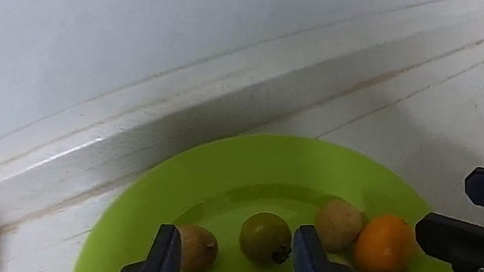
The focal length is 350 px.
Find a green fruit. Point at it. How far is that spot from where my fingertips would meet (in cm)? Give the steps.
Where the fingertips would meet: pixel (235, 237), depth ~ 13.1 cm
Green fruit: pixel (265, 237), depth ~ 17.9 cm
Ahead = object depth - fingertip depth = 17.9 - 13.1 = 4.8 cm
Right of the fingertips ~ 1.5 cm
Down from the fingertips ~ 1.3 cm
Distance = sqrt(ahead**2 + right**2 + down**2) = sqrt(4.8**2 + 1.5**2 + 1.3**2) = 5.2 cm
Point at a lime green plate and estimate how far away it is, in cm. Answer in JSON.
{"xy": [396, 185], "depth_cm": 20.6}
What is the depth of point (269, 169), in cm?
22.3
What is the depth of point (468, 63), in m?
0.326
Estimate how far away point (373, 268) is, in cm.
16.7
